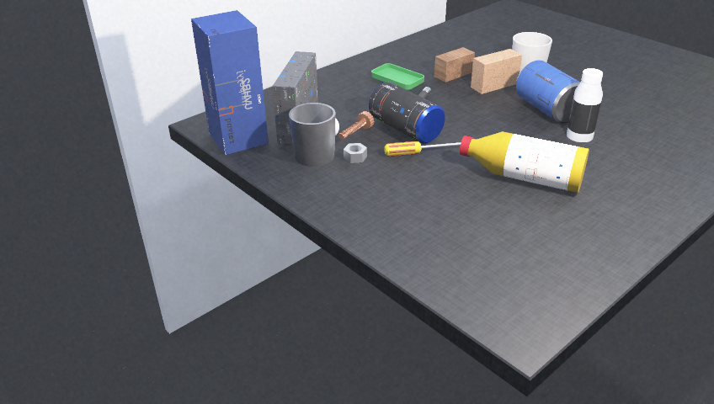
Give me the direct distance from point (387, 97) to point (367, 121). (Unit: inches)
Around 2.1 inches
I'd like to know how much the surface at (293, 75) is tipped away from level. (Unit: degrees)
Around 0 deg
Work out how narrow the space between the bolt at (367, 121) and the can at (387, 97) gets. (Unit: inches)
Around 0.3 inches
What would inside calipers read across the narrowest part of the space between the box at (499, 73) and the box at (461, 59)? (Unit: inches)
Around 1.8 inches
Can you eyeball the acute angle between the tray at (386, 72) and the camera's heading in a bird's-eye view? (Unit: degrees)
Around 48 deg
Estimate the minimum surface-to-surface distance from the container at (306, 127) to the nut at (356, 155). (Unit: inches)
Around 0.6 inches
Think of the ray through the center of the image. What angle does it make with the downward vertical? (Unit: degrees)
Around 55 deg
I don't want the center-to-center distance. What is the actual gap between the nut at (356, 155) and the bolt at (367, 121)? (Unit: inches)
Around 1.0 inches
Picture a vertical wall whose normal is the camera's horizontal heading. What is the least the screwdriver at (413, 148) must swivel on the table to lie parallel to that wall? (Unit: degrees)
Around 8 deg
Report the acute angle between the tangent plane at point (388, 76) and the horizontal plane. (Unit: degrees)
Around 7 deg
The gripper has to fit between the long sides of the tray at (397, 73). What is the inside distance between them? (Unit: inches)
Around 2.0 inches
